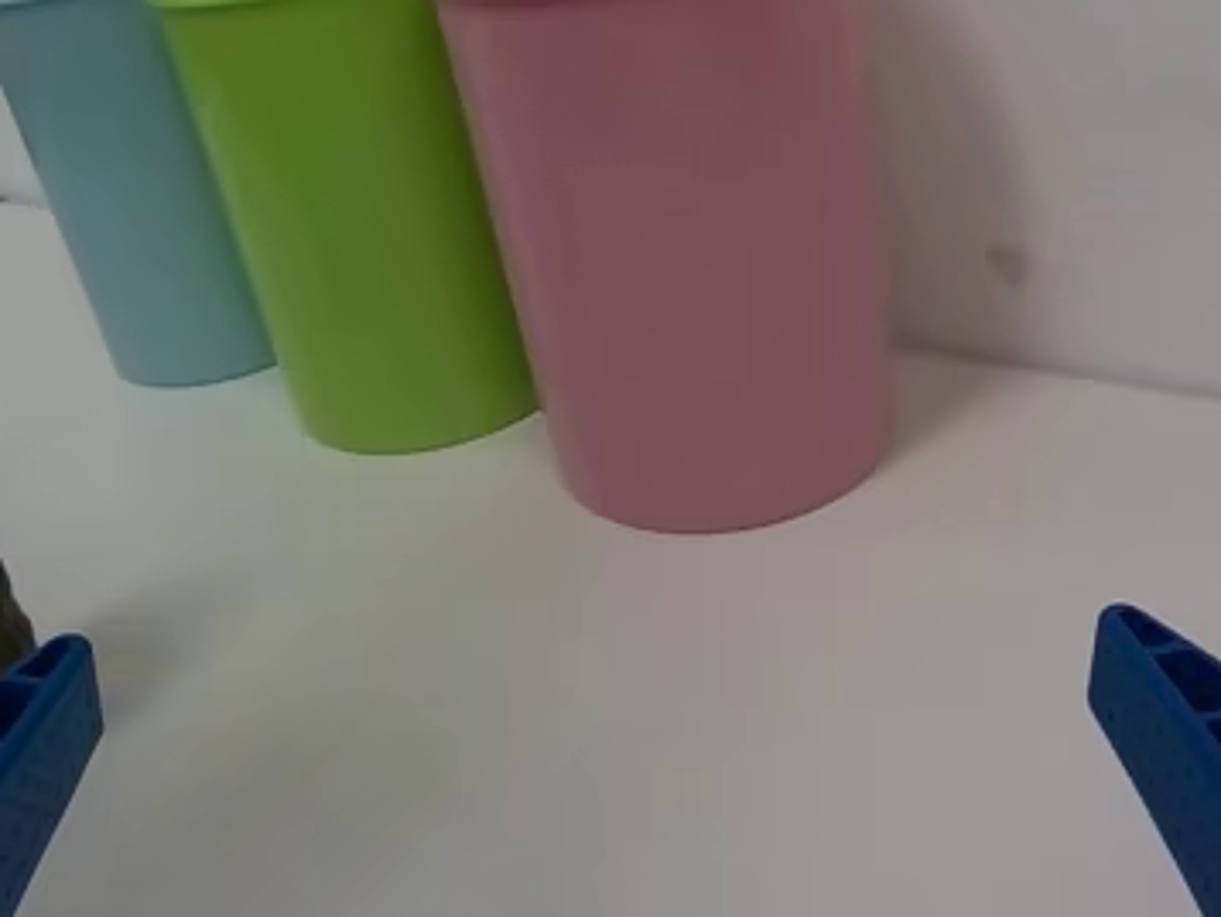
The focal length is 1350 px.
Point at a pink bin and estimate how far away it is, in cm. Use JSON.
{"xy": [678, 152], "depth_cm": 45.4}
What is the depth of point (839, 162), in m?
0.489
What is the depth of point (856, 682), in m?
0.441
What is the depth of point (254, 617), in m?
0.534
